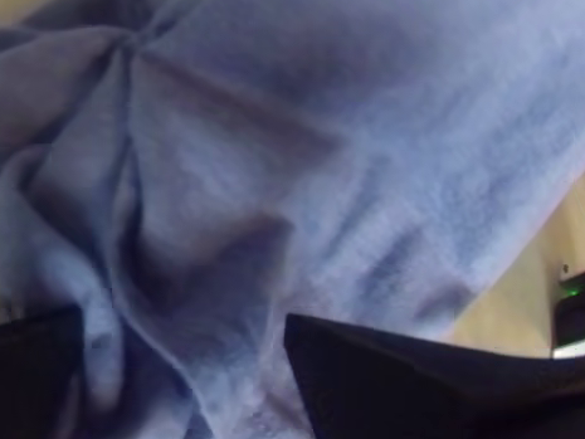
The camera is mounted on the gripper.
Input: Give me the range from the camera to the spot at pixel (185, 401).
Output: About 11.0 centimetres.
Input: Quick one: the spot at pixel (220, 229) or the spot at pixel (61, 262), which is farther out from the camera?
Output: The spot at pixel (220, 229).
Input: Say the depth of the spot at pixel (123, 169).
Output: About 10.9 centimetres.
Input: Are the camera and the spot at pixel (120, 390) less than 20 centimetres apart? Return a boolean.
Output: True
Input: Distance of the spot at pixel (73, 160) relative to the spot at pixel (220, 229)?
Output: About 4.4 centimetres.
Input: Nearer to camera: the spot at pixel (73, 160), or the spot at pixel (194, 49)?
Output: The spot at pixel (73, 160).
Input: What is the Euclidean distance between the spot at pixel (123, 169) and the spot at pixel (185, 401)?
Output: About 6.7 centimetres.
Input: Estimate how far the spot at pixel (120, 390) lies from the spot at pixel (61, 262) in the physical scene.
Output: About 3.9 centimetres.
